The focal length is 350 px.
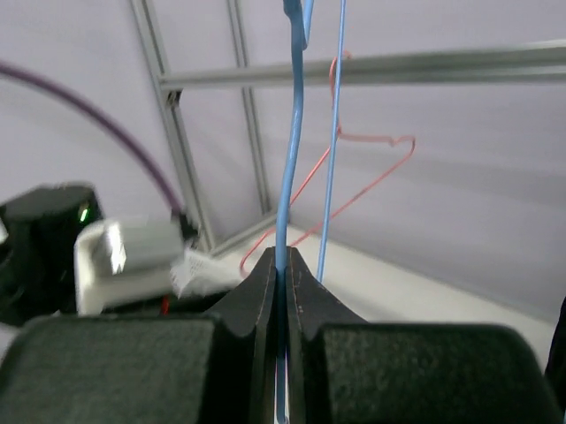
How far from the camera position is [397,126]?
73.8cm

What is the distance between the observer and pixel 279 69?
19.58 inches

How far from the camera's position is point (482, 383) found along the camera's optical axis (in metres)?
0.030

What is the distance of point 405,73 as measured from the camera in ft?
1.189

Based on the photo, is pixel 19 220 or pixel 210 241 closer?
pixel 19 220

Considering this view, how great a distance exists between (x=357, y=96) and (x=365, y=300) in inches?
18.04

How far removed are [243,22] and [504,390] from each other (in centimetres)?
101.1

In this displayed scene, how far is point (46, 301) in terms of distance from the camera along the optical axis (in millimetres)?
258

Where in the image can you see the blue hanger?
(293, 159)

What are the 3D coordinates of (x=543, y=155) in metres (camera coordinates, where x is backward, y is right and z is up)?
(-0.574, 0.436, 0.102)

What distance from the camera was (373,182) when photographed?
33.16 inches

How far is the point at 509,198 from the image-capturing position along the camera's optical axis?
64.0 centimetres

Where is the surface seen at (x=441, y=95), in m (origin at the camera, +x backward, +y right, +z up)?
(-0.644, 0.297, 0.227)

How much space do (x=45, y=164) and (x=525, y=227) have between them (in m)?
0.944

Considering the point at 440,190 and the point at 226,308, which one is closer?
the point at 226,308

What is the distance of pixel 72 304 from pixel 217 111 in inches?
31.50

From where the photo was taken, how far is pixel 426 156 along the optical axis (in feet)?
2.365

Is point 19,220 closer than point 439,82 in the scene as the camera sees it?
Yes
